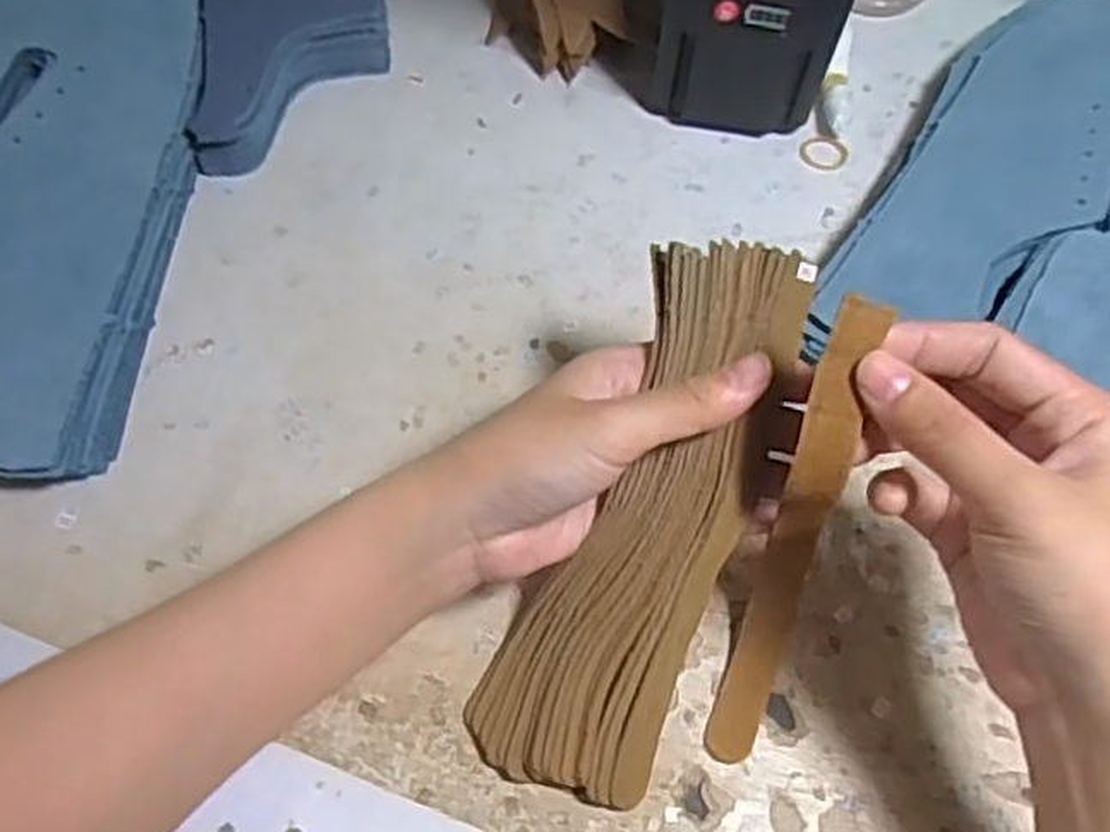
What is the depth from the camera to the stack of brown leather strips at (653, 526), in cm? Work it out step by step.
Edges: (747, 242), (542, 787)
True size parallel to the image plane ≈ 19.7 cm
Apparent size = √((747 − 542)² + (787 − 242)²) = 582 px
Focal length ≈ 990 px
Depth = focal length × true size / apparent size = 990 × 19.7 / 582 = 33.5 cm
